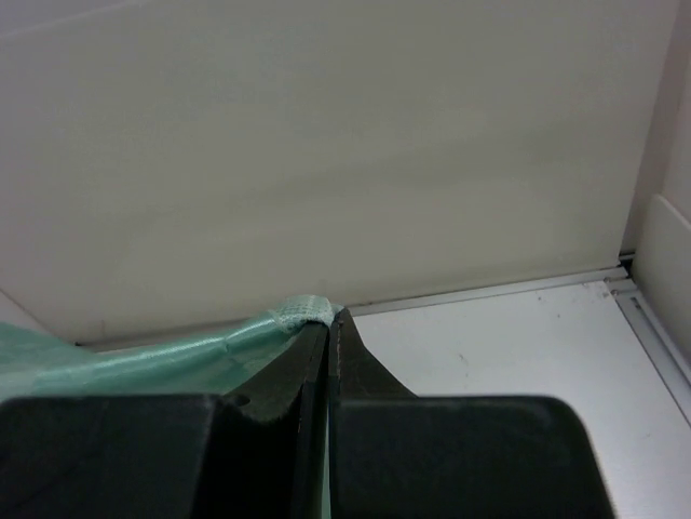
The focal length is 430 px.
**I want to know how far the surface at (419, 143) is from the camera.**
Around 24.4 in

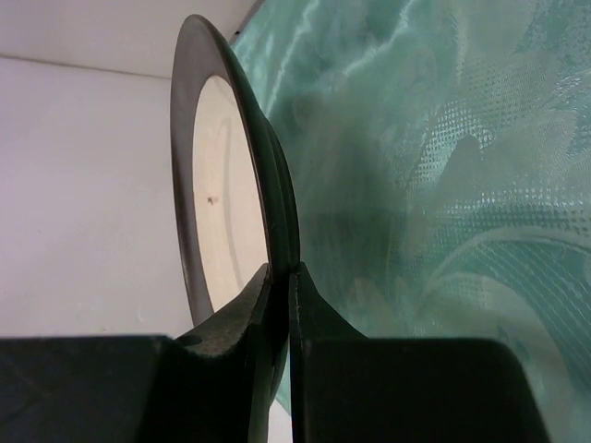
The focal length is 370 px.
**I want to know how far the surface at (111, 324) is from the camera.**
Around 26.2 in

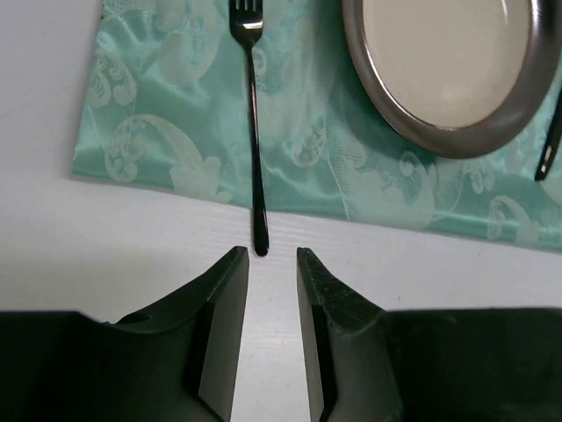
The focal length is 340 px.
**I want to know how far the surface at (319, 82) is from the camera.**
Around 10.3 in

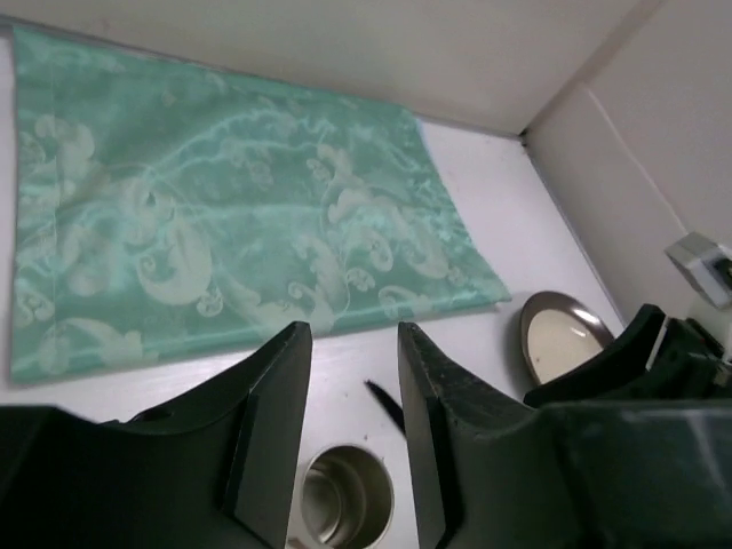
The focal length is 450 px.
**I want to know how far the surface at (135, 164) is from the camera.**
Around 18.4 in

